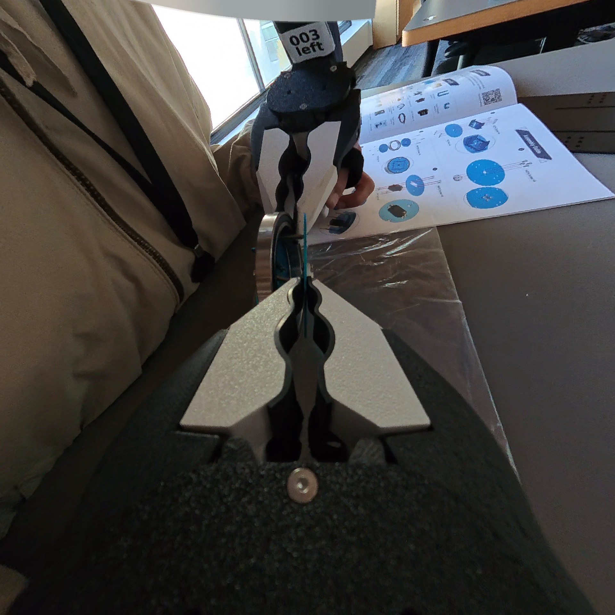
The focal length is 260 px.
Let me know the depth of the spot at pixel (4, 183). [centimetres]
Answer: 14.9 centimetres
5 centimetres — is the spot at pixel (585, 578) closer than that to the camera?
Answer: no
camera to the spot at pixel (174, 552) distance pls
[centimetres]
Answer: 4.2 centimetres
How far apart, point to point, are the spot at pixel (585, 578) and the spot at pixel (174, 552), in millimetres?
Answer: 165 millimetres
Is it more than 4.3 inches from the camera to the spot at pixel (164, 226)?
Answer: yes
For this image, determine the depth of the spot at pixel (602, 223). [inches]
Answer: 7.9 inches
